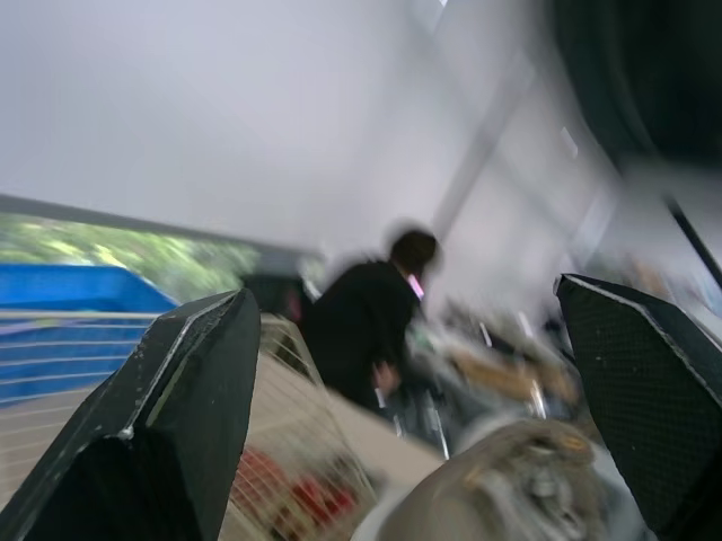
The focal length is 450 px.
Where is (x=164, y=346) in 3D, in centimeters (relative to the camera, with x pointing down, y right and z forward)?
(1.2, -3.0, 6.7)

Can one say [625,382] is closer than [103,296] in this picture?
Yes

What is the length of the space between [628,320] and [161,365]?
0.248ft

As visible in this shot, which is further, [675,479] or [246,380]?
[246,380]

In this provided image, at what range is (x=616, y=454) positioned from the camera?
8.1 cm

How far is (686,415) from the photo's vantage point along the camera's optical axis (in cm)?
6.3

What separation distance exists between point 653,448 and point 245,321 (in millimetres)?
75

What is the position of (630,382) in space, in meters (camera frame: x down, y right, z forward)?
(0.019, 0.045, 0.076)

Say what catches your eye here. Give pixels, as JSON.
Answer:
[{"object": "person", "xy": [368, 326]}]

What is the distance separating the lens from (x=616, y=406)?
80 mm

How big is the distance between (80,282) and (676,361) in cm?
96.7

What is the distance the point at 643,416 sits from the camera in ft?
0.24

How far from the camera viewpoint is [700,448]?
0.06 m

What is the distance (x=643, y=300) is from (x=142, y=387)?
3.21 inches

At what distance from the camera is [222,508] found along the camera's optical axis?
2.99 inches

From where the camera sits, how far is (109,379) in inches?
2.49

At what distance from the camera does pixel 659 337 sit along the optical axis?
6.8cm
